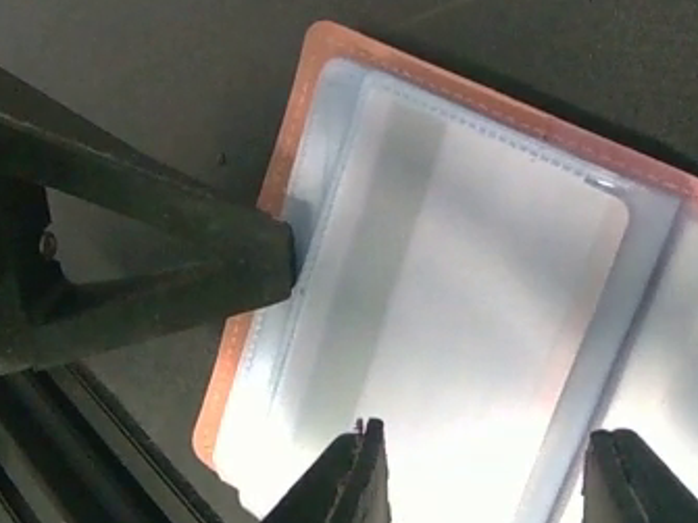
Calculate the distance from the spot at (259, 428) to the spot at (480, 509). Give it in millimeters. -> 56 millimeters
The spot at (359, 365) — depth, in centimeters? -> 16 centimeters
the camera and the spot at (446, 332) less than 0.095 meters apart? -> No
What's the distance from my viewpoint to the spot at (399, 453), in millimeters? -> 153 millimeters
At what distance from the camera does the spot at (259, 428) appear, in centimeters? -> 18 centimeters
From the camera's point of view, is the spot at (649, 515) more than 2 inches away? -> Yes
